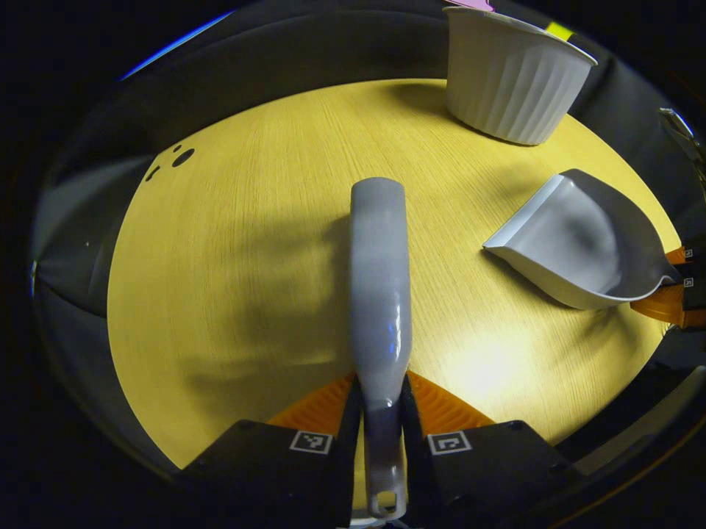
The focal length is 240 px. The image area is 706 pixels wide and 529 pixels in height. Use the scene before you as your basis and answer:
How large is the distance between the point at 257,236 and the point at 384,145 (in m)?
0.156

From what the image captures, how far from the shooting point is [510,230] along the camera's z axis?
0.161 meters

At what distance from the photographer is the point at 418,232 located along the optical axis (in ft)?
0.563

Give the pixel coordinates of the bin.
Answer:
(515,81)

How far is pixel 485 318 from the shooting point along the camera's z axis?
0.466ft

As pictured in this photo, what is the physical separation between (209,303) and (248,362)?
6.6 cm

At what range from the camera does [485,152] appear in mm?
196

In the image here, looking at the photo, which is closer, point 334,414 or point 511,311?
point 334,414

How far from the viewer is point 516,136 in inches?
7.26

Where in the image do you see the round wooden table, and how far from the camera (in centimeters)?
(243, 257), 18.1 centimeters

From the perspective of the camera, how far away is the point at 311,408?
8.2 cm

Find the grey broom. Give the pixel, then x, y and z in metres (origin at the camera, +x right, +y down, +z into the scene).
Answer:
(379, 279), at (0.012, 0.008, 0.104)

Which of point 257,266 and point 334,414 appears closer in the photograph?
point 334,414

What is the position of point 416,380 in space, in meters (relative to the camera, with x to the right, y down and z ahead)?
(0.033, 0.072, 0.110)

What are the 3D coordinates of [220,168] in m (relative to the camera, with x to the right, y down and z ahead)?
(-0.162, -0.129, 0.228)

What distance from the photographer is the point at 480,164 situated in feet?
0.623

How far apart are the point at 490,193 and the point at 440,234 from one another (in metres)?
0.073

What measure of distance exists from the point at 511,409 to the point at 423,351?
0.314 ft

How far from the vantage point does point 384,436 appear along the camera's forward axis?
0.087 m
